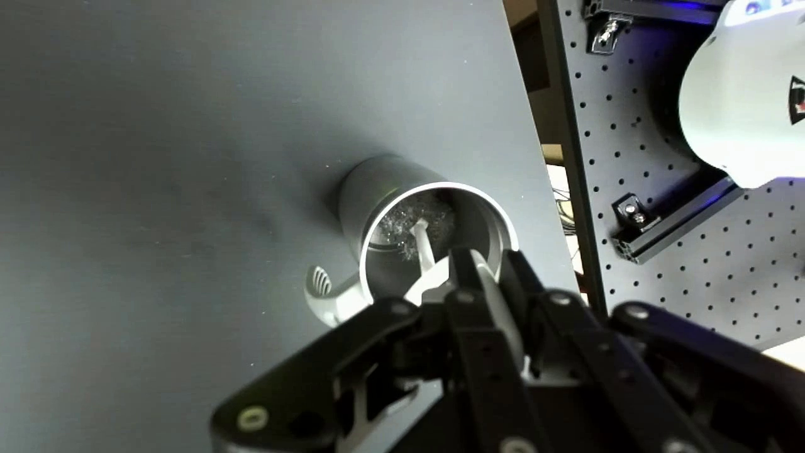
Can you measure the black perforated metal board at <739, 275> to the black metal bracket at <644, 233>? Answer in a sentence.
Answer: The real-world distance between the black perforated metal board at <739, 275> and the black metal bracket at <644, 233> is approximately 167 mm.
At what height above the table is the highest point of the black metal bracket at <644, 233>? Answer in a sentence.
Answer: The top of the black metal bracket at <644, 233> is 33 mm above the table.
